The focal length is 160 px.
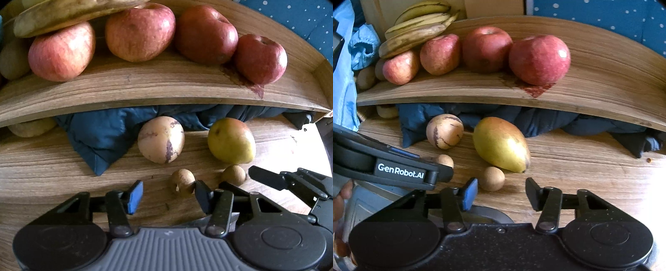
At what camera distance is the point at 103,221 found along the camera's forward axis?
136mm

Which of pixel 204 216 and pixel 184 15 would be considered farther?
pixel 204 216

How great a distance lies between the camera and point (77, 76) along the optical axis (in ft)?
0.428

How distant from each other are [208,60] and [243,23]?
10.0cm

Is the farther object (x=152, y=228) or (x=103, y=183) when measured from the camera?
(x=103, y=183)

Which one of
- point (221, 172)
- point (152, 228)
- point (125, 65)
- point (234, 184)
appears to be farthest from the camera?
point (221, 172)

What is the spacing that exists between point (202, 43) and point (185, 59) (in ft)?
0.105

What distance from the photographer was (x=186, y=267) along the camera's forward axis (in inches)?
1.51

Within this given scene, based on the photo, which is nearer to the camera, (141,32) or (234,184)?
(141,32)

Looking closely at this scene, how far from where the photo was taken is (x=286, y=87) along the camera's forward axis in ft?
0.611

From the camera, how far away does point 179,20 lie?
128 millimetres

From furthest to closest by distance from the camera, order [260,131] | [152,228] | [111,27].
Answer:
1. [260,131]
2. [111,27]
3. [152,228]

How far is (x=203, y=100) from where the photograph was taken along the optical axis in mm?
150

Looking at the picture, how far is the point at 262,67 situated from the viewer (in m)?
0.134

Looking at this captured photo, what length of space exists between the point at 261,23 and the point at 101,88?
23.1cm

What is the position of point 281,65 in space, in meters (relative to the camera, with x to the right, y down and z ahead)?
(0.124, -0.079, 0.128)

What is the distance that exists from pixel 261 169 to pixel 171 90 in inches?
5.42

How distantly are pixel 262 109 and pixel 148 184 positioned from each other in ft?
0.596

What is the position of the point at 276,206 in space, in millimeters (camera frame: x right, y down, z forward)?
(61, 39, 67)

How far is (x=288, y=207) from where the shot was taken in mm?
174

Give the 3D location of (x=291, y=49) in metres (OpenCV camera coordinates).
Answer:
(0.228, -0.164, 0.196)

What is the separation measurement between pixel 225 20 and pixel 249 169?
178 millimetres

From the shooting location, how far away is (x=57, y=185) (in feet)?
0.476
